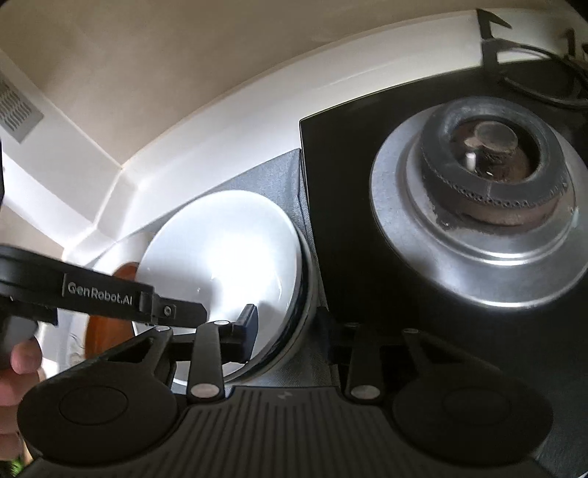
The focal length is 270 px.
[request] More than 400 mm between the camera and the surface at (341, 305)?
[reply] No
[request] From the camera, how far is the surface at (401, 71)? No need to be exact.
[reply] 282 mm
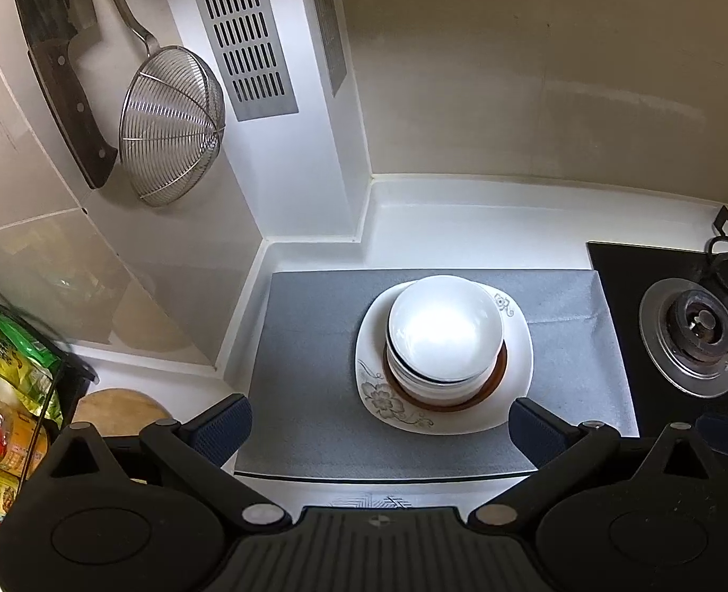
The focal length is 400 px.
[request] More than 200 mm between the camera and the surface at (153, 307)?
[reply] Yes
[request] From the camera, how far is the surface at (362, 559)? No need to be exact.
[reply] 49 mm
